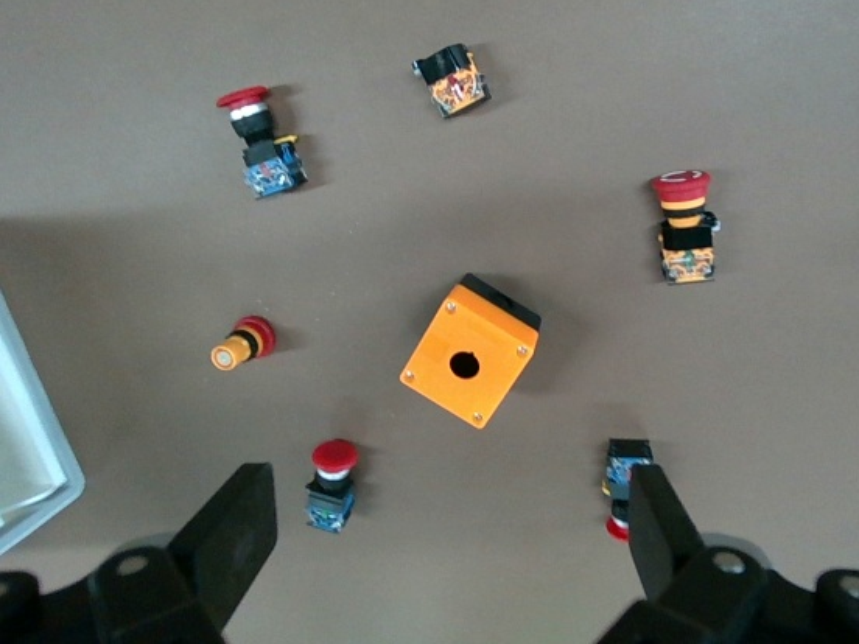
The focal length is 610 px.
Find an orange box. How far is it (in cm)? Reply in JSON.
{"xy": [470, 350], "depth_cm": 42.4}
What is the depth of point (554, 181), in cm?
44.3
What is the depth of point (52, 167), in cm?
51.0
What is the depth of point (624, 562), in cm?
53.0
